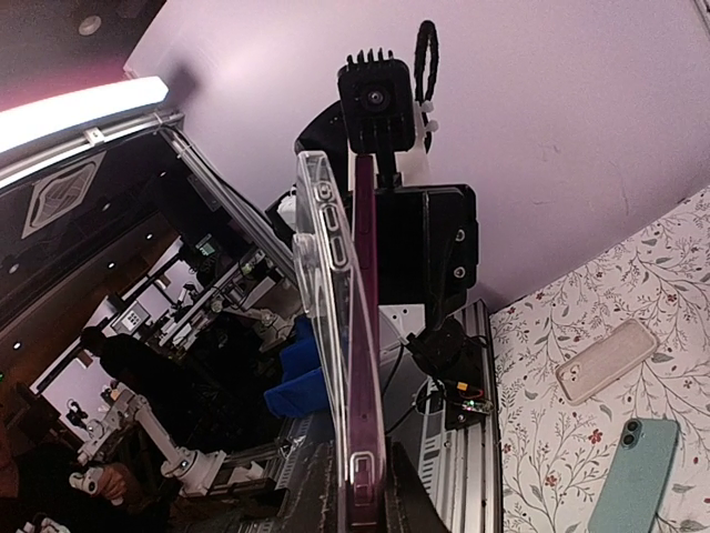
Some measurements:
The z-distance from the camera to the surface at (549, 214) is 665 millimeters.
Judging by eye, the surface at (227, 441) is 2577 millimeters from the camera.
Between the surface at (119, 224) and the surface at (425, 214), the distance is 5367 millimeters.
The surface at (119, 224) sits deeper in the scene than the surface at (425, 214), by 4235 millimeters.
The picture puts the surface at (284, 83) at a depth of 643 millimeters.
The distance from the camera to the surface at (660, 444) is 289 millimeters.
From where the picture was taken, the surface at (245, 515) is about 692 millimeters away.
